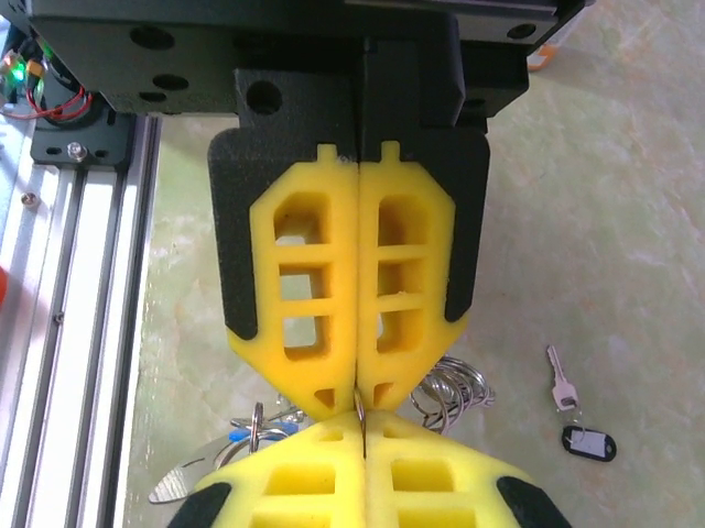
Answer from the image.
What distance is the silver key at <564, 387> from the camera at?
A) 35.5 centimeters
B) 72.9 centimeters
A)
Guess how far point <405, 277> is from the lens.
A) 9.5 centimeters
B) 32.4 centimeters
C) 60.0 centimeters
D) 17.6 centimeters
A)
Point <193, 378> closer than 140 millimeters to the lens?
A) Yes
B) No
B)
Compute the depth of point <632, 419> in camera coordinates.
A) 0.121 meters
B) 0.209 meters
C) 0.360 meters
C)
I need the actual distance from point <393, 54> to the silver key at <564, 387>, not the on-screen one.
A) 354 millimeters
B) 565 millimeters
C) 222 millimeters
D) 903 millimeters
A)
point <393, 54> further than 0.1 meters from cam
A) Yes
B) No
B)
